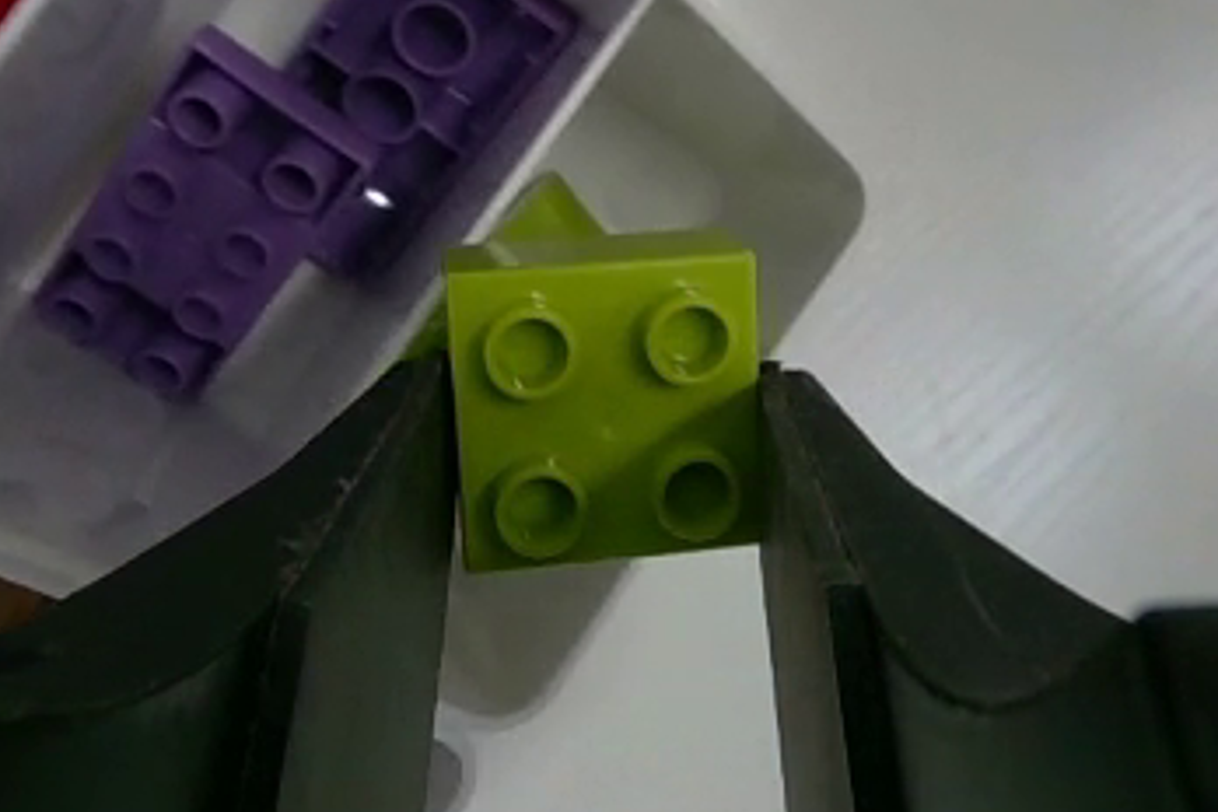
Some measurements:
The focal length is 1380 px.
[request] After turning the image a quarter turn clockwise, would the lime brick @ (600, 351) sit above or below the purple lego @ (225, 183)?
[reply] below
[request] Starting at the camera, which would the arm touch after the shorter straight move, the purple lego @ (225, 183) or the lime brick @ (600, 351)?
[reply] the lime brick
[request] From which side should air be blown at the purple lego @ (225, 183) to move it toward the photo's middle, right or left?
[reply] left
[request] If the image were displayed upside down on a monitor, which of the lime brick @ (600, 351) or the purple lego @ (225, 183) would a viewer see further down the screen?
[reply] the purple lego
